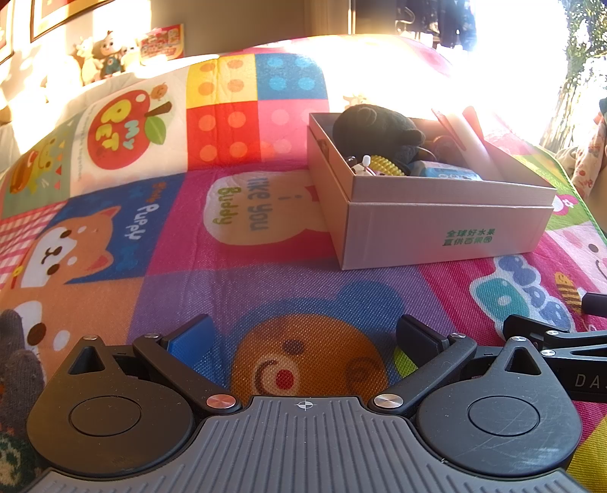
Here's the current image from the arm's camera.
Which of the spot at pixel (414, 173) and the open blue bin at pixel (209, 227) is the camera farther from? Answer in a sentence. I can't tell, because I don't see any open blue bin.
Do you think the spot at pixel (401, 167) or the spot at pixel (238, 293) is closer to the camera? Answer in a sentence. Between the spot at pixel (238, 293) and the spot at pixel (401, 167), the nearer to the camera turns out to be the spot at pixel (238, 293).
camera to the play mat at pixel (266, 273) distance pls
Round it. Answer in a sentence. The range from the camera to the play mat at pixel (266, 273) is 19 centimetres.
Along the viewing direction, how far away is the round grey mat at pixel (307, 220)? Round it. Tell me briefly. There isn't a round grey mat in this view.
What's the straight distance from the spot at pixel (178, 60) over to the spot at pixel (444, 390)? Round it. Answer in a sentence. The spot at pixel (178, 60) and the spot at pixel (444, 390) are 151 centimetres apart.
